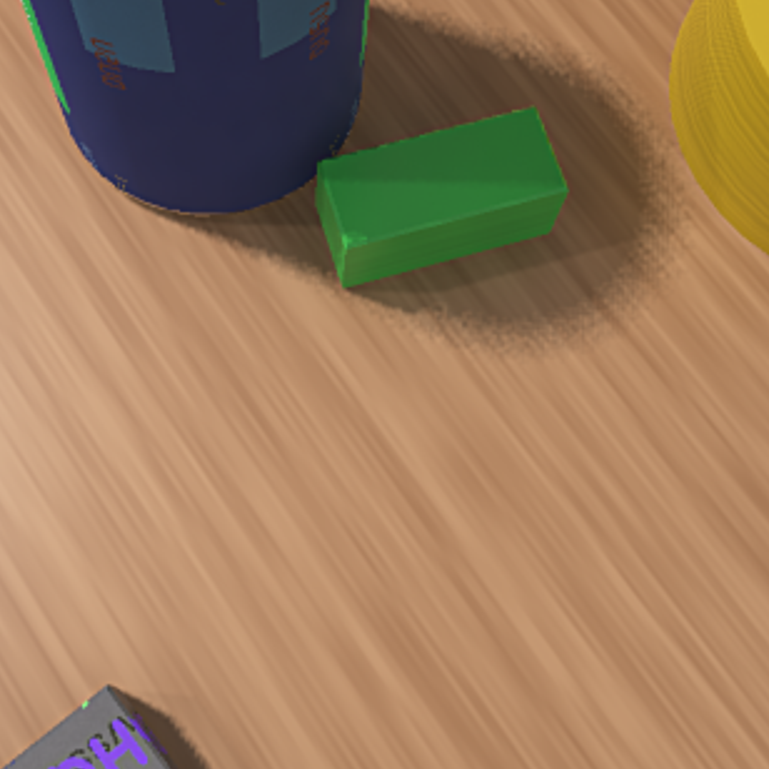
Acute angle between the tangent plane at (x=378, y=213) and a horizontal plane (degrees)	0
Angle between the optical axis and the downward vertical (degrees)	18
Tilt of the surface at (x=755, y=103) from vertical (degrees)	0
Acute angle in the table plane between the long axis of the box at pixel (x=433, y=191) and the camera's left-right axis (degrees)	17
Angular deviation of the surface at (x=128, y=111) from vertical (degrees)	0
